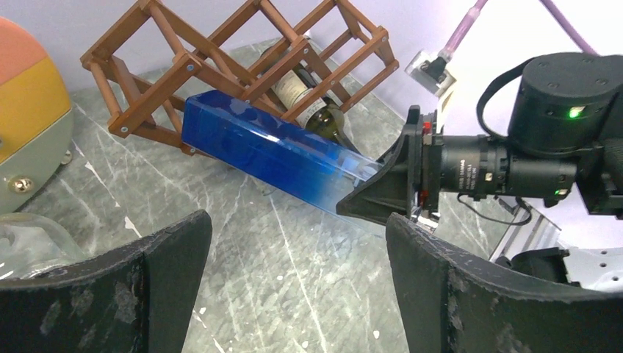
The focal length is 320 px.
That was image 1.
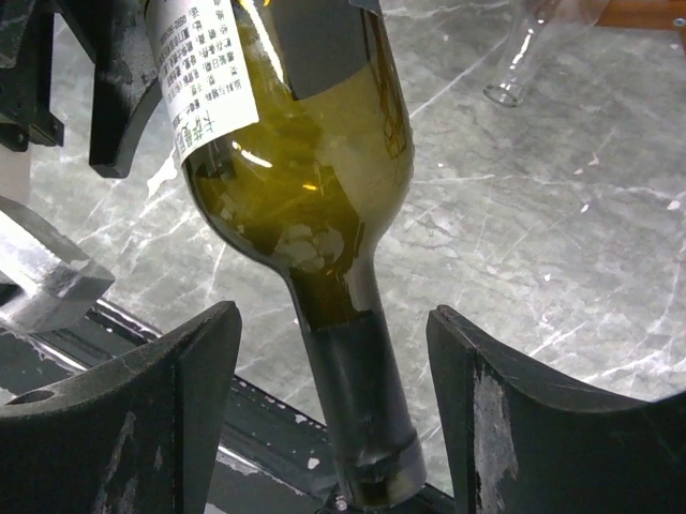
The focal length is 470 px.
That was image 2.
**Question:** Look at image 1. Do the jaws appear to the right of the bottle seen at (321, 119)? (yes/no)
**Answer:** No

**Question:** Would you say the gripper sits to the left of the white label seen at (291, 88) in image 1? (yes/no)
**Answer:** No

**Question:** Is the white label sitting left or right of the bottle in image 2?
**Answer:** Left

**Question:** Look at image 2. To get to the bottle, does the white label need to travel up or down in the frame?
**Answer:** Down

